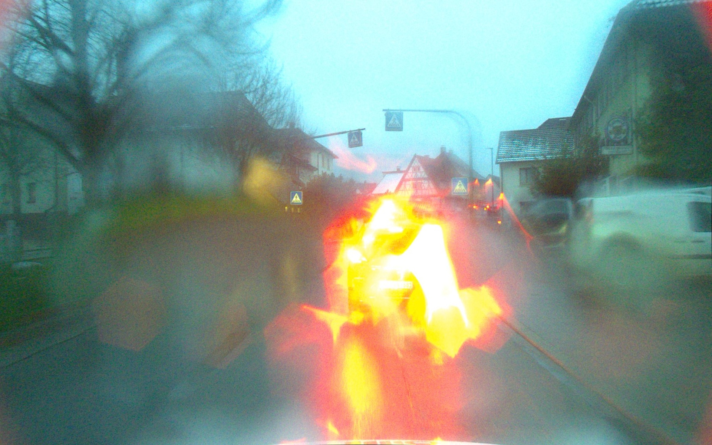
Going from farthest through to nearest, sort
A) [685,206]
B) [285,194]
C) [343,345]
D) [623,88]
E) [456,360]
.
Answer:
[285,194]
[623,88]
[685,206]
[343,345]
[456,360]

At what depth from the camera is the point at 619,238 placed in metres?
11.2

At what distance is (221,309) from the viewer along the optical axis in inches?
390

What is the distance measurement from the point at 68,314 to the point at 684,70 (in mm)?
19936

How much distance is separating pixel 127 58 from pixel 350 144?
24.0m

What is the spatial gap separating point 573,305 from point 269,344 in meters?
5.55

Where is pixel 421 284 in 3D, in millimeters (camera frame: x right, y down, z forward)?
(922, 976, 9337)

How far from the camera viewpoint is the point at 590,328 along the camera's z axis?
26.3 ft

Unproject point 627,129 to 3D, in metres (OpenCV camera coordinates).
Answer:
(9.32, -2.99, 20.99)

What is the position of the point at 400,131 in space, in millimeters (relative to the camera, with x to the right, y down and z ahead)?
(1772, -3838, 27481)

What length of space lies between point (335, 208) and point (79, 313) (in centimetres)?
3547

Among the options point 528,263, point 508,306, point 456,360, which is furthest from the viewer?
point 528,263

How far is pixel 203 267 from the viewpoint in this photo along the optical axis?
15.9 m

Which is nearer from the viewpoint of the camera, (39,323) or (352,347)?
(39,323)

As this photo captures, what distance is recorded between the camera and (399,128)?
2742 cm

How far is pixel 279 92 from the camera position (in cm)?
2698

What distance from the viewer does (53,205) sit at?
4531cm

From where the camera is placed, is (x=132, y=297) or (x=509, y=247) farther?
(x=509, y=247)

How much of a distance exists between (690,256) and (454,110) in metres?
17.0

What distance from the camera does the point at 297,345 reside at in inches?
288

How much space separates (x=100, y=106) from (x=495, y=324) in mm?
8984

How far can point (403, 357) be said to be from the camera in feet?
30.4

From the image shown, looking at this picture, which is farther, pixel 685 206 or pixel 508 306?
pixel 685 206
